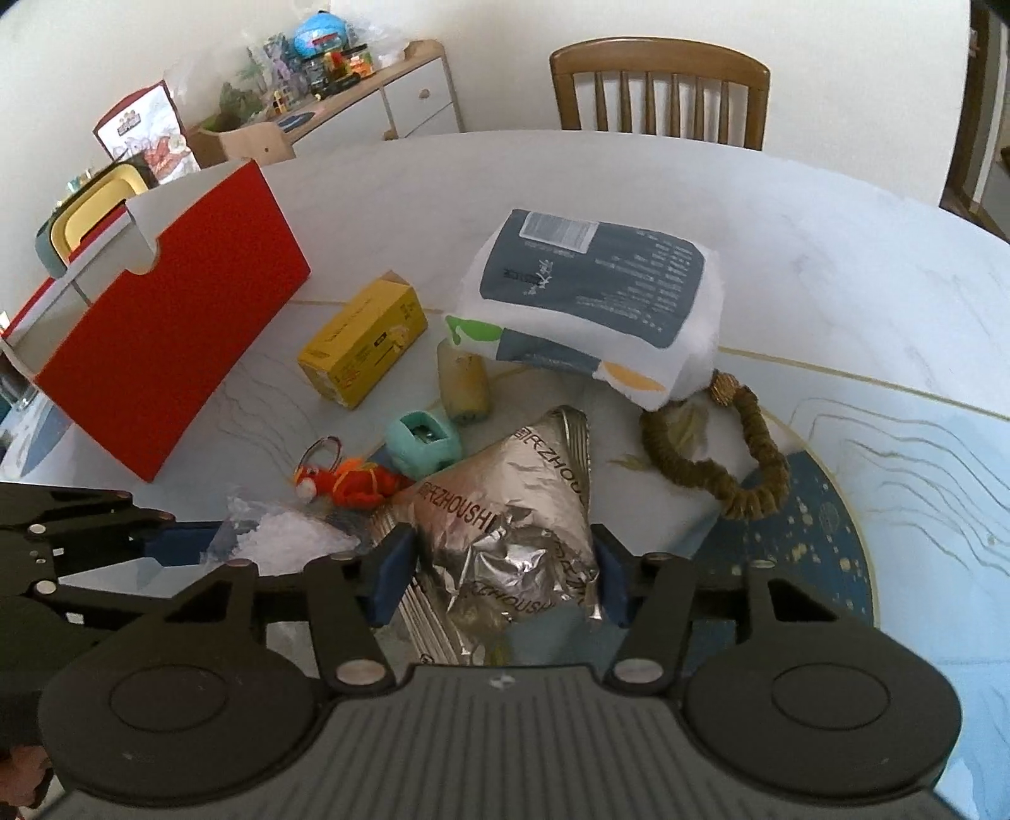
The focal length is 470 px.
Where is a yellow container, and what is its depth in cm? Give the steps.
Location: (380, 323)
Opposite edges: (318, 390), (412, 287)
Span in pixels = √((412 − 318)² + (390 − 287)²) = 139 px
Actual span ≈ 7.3 cm
Depth = focal length × actual span ÷ span in pixels = 470 × 7.3 ÷ 139 = 24.7 cm
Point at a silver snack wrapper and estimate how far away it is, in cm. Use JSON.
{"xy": [503, 525], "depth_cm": 12.2}
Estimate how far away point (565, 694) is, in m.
0.052
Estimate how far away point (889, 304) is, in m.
0.215
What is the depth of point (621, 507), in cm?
18.1
